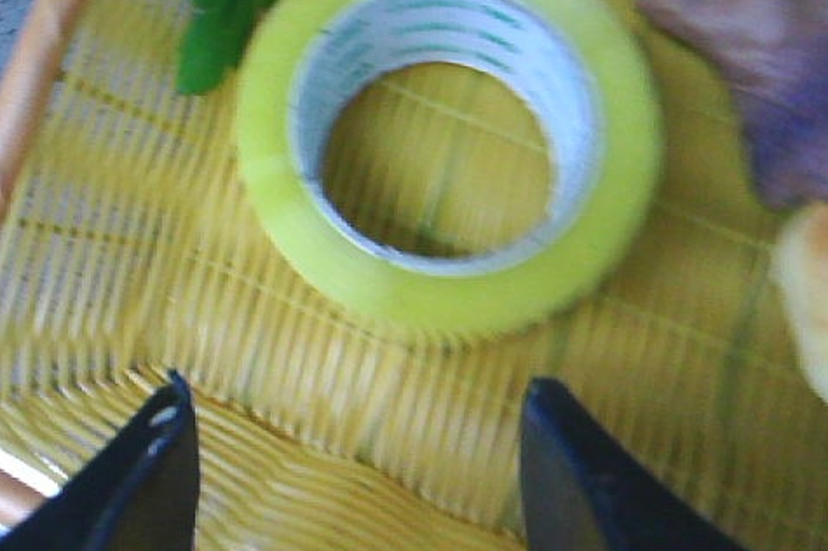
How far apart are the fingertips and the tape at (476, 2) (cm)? ~16.0 cm.
